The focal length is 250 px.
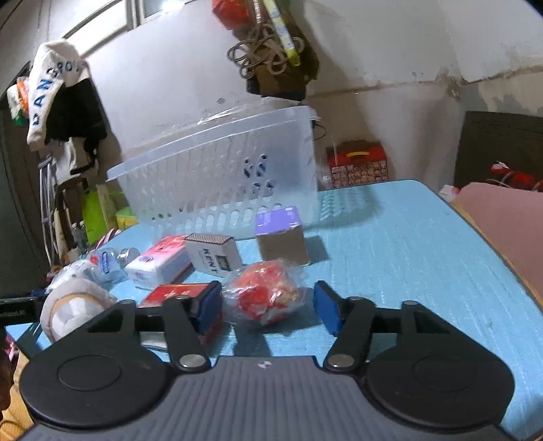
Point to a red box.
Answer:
(169,293)

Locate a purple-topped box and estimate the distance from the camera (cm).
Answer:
[281,234], 19.5 cm

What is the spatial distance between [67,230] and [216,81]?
1.351 metres

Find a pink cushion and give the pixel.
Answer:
(502, 224)

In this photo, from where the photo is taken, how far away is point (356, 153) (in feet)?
3.405

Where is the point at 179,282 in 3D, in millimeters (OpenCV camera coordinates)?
(-87, 54, 230)

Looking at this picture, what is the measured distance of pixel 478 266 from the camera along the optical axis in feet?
0.457

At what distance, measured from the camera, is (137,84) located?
102.5 cm

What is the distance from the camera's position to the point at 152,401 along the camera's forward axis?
3.8 cm

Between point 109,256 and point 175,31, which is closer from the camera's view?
point 109,256

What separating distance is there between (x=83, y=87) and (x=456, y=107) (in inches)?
77.24

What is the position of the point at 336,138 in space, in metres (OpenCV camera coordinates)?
(0.303, -0.394, 1.058)

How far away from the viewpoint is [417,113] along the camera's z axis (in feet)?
3.115

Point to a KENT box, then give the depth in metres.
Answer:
(214,255), 0.213 metres

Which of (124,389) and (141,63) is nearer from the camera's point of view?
(124,389)

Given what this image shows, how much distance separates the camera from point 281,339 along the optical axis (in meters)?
0.136

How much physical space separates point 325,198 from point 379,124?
880 millimetres

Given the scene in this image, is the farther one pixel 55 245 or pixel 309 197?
pixel 55 245

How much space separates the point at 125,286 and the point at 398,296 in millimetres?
269

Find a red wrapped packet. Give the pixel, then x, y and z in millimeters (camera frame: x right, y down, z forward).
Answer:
(264, 295), at (-3, 36, 128)

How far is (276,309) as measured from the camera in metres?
0.127

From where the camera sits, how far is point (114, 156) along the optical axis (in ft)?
3.859
